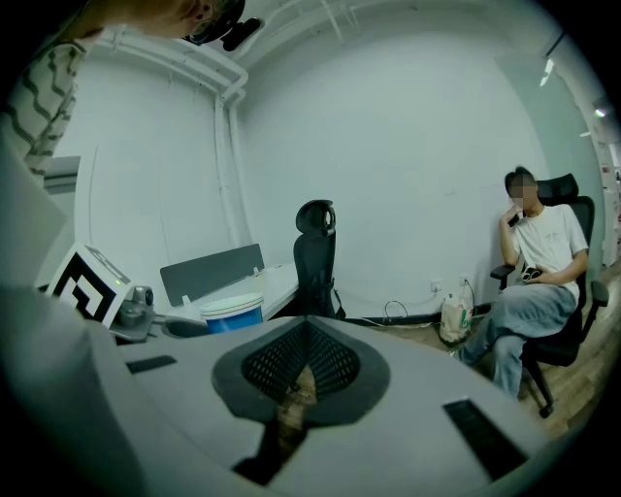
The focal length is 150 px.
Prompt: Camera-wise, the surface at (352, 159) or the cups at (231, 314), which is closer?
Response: The cups at (231, 314).

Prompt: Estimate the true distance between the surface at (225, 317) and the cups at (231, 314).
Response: 0.8 cm.

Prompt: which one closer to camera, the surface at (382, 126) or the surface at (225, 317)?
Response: The surface at (225, 317).

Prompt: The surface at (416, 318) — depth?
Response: 104.3 cm.

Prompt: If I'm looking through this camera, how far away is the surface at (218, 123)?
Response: 110.4 cm.

